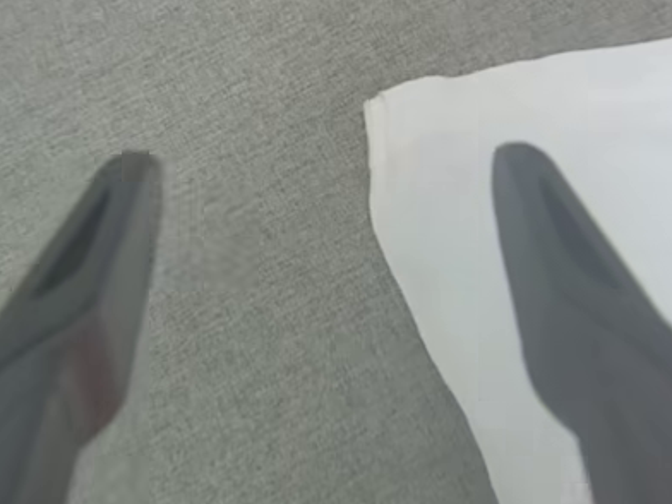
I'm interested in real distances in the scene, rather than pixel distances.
direct distance the spot at (252,232)–the spot at (602,11):
118 millimetres
viewer distance to the spot at (434,141):
231 millimetres
the spot at (602,11) depth:
233 millimetres
the spot at (71,78) range from camera:
254 millimetres
depth to the spot at (307,441):
225 millimetres
the spot at (252,232) z distance from camera:
236 millimetres
